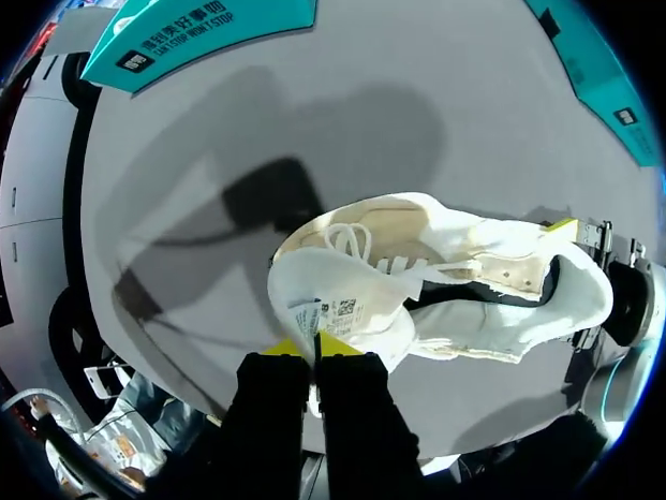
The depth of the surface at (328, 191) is 0.203 metres.
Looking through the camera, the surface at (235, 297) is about 0.238 metres away.
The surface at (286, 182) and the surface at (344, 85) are 0.117 metres apart.
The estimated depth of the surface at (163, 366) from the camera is 0.297 metres.
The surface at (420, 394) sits 0.221 metres from the camera.
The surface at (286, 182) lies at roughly 0.208 metres from the camera.
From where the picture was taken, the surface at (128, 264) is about 0.274 metres away.
